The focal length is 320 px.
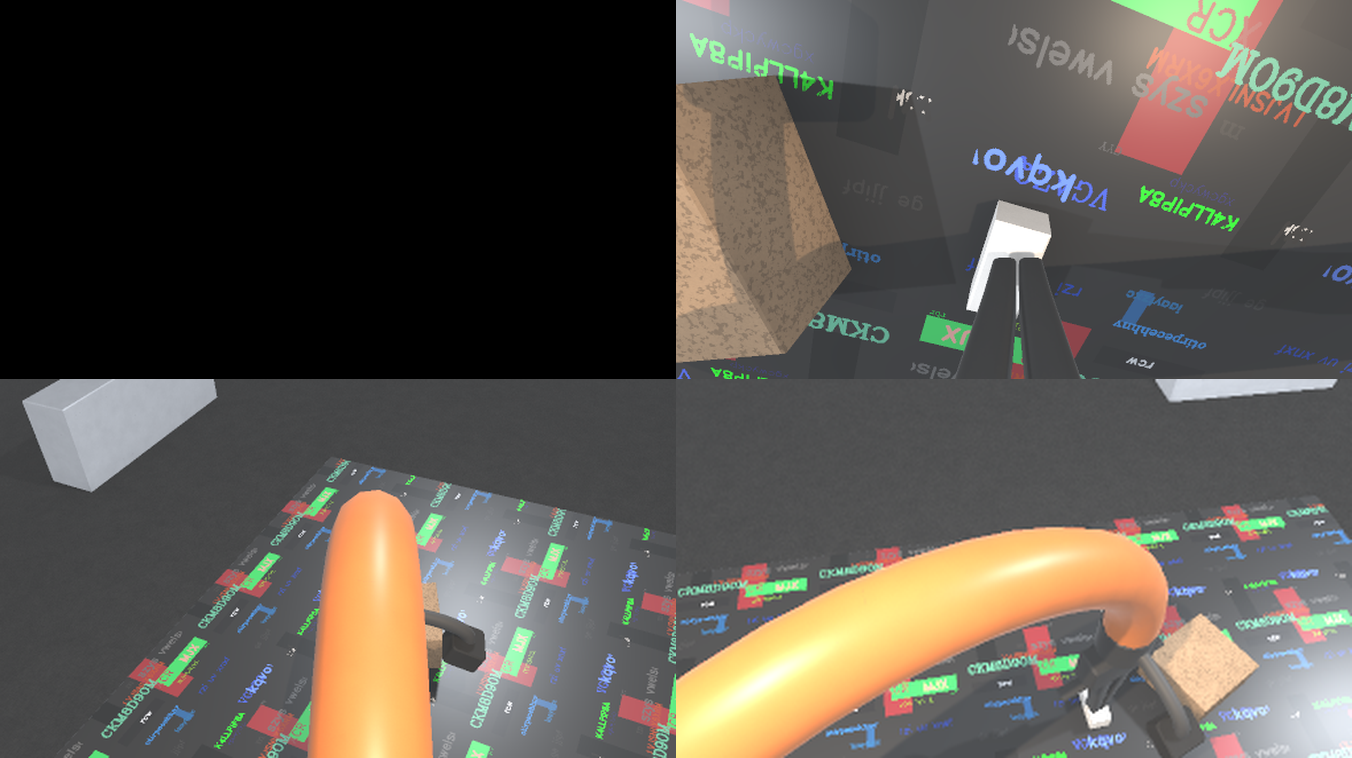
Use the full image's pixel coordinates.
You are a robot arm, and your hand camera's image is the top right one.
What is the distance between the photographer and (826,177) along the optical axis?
14.9cm

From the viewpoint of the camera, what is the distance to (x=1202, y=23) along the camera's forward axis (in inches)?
4.76

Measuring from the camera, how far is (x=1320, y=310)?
0.17 metres

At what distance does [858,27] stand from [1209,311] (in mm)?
218

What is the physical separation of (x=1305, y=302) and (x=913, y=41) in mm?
238

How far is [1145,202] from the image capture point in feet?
0.49

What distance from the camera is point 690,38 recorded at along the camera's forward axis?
12.7cm

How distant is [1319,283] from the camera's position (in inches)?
6.57

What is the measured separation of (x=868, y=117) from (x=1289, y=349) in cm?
26.3

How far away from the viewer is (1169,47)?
0.12 meters

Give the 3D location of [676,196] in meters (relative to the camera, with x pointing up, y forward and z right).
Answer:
(-0.002, 0.095, -0.097)

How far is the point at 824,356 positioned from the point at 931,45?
0.19 metres

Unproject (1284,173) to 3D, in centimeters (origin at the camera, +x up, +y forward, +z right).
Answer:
(0.7, 14.3, 12.3)

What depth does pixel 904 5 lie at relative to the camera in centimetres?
12.1

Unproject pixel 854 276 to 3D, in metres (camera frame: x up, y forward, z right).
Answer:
(-0.046, 0.170, -0.083)

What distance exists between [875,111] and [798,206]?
50 millimetres

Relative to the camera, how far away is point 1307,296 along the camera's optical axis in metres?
0.17

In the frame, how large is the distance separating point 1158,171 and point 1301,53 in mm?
68
